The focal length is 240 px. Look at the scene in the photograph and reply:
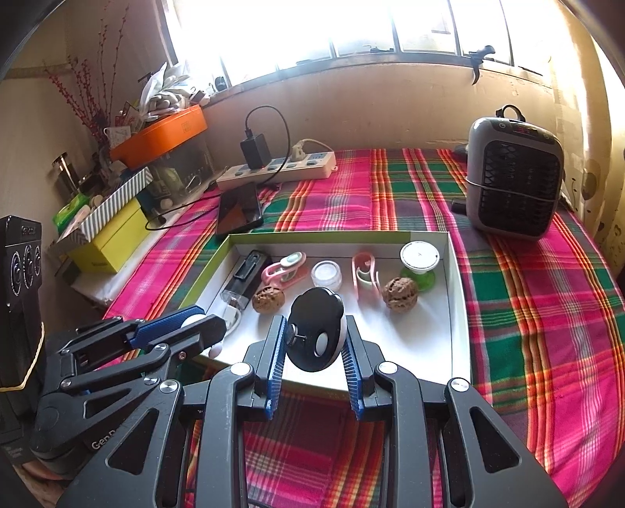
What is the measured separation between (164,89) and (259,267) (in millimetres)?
508

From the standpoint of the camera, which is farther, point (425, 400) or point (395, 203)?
point (395, 203)

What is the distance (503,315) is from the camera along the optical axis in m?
0.156

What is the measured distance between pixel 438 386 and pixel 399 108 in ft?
1.748

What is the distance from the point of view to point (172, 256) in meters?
0.345

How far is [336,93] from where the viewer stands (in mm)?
434

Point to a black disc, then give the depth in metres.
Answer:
(316, 336), 0.101 metres

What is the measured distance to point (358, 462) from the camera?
11.5 cm

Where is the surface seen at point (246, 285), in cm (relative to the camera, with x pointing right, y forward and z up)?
(-6.3, 23.2, -2.2)

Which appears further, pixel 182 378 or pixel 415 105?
pixel 415 105

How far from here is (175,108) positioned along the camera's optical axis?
1.294 ft

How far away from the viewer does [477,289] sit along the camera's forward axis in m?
0.183

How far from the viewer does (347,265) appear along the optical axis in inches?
9.46

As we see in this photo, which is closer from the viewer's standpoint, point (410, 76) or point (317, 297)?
point (317, 297)

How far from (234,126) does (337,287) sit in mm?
542

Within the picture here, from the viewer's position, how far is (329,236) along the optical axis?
23.5 cm

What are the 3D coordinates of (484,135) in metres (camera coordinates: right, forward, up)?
(0.167, 0.161, 0.121)

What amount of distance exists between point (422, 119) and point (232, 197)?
1.417 ft
